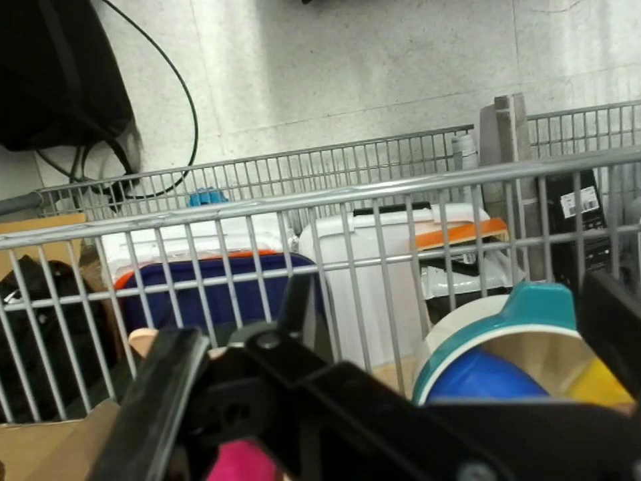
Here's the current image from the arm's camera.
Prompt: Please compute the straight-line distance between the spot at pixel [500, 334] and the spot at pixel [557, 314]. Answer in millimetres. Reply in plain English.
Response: The spot at pixel [500, 334] and the spot at pixel [557, 314] are 32 mm apart.

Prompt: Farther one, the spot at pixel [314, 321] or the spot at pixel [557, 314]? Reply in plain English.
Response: Between the spot at pixel [314, 321] and the spot at pixel [557, 314], the one lying at greater depth is the spot at pixel [557, 314].

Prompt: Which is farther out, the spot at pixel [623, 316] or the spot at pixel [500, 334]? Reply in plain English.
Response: Of the spot at pixel [623, 316] and the spot at pixel [500, 334], the one sitting further away is the spot at pixel [500, 334].

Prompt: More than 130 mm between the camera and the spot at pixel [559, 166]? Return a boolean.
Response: True

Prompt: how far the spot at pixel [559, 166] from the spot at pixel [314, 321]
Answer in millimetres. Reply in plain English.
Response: The 3D distance between the spot at pixel [559, 166] and the spot at pixel [314, 321] comes to 205 mm.

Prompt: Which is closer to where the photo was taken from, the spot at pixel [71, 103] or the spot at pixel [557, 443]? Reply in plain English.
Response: Comparing the spot at pixel [71, 103] with the spot at pixel [557, 443], the nearer to the camera is the spot at pixel [557, 443].

